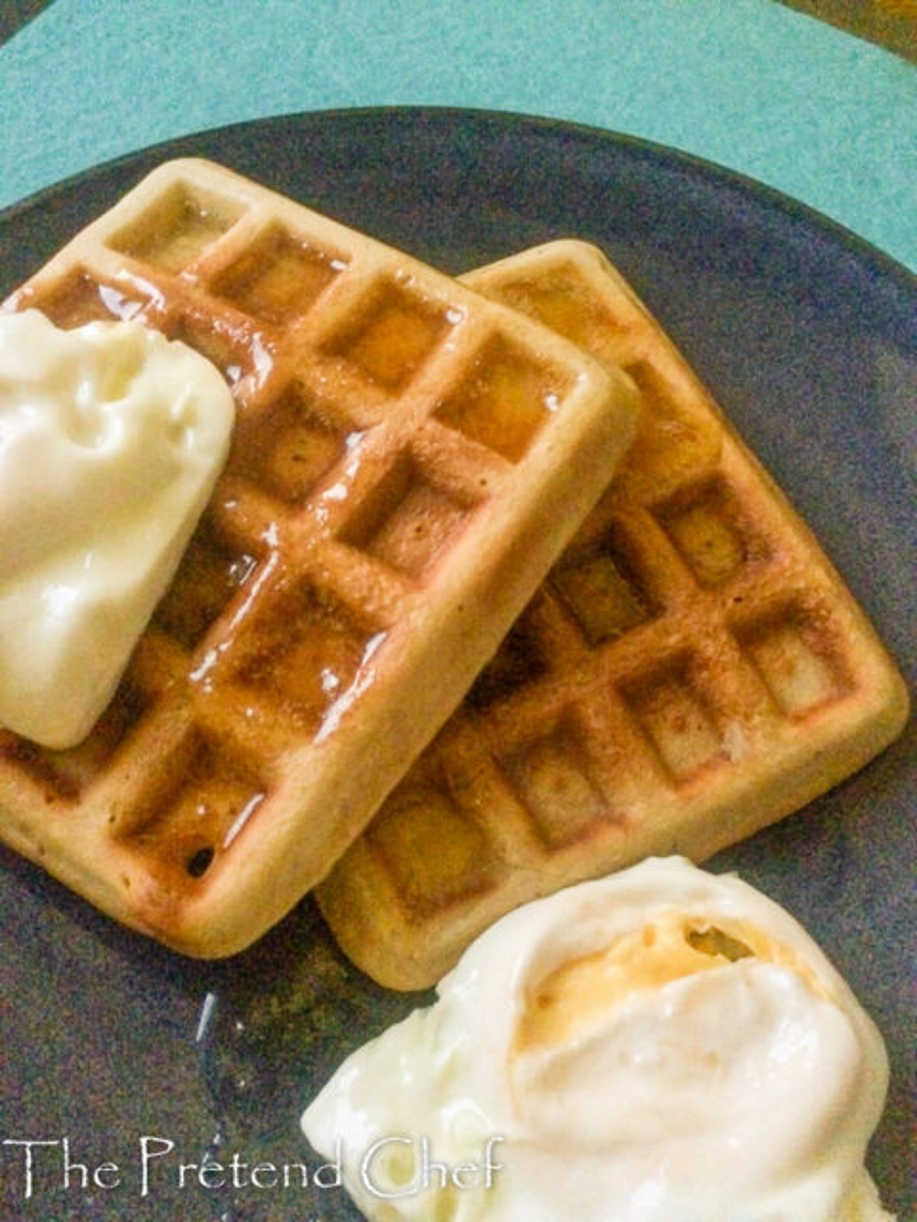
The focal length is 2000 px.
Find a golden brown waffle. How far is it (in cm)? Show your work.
Location: (627, 673)
Endpoints: (432, 982), (742, 443)
Size in pixels = sqrt((742 - 432)^2 + (982 - 443)^2) = 622 px
Real size: about 10.4 cm
Distance = focal length * real size / size in pixels = 2000 * 10.4 / 622 = 33.4 cm
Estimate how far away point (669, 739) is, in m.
0.338
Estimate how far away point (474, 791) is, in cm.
32.7
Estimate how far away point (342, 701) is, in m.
0.310
